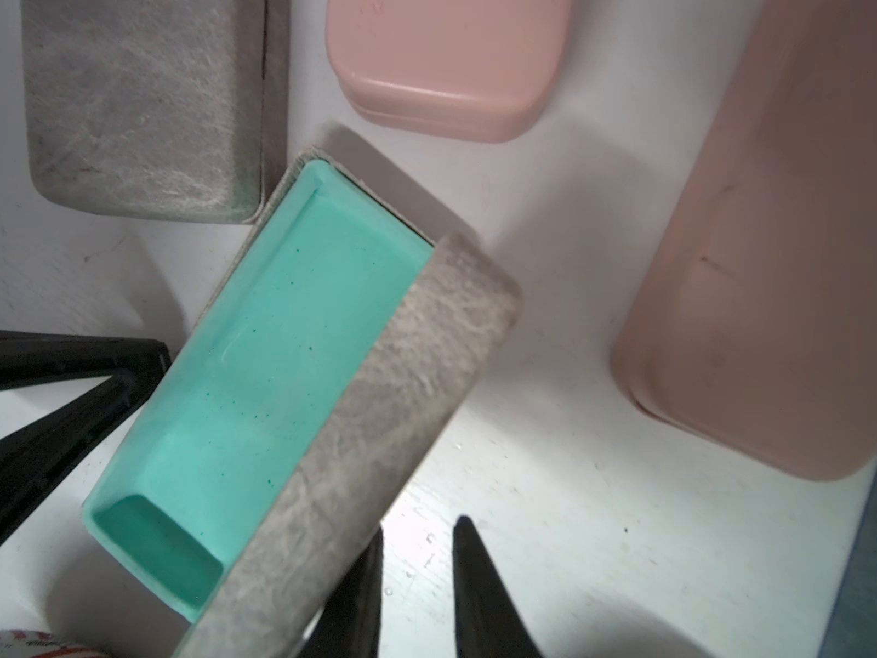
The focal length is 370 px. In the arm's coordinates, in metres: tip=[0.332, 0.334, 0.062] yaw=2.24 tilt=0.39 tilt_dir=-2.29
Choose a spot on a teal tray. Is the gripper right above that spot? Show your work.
Teal tray: pixel (272, 364)
Going straight down, the gripper lands at: (423, 454)
Gap right in the picture ≈ -0.057 m
Gap up in the picture ≈ 0.033 m
Picture right, in the arm's axes = (cos(yaw), sin(yaw)) = (cos(2.24), sin(2.24)) = (-0.620, 0.784)
Picture up, in the arm's axes = (-sin(yaw), cos(yaw)) = (-0.784, -0.620)
Move = gap right × picture right + gap up × picture up = -0.057 × (-0.620, 0.784) + 0.033 × (-0.784, -0.620) = (0.009, -0.065) m
New position = tip + move = (0.332, 0.334) + (0.009, -0.065) = (0.341, 0.269) m
Distance to move = √(0.009² + (-0.065)²) = 0.066 m
Lined up (within 0.02 m)? 0.066 ≥ 0.02, so no
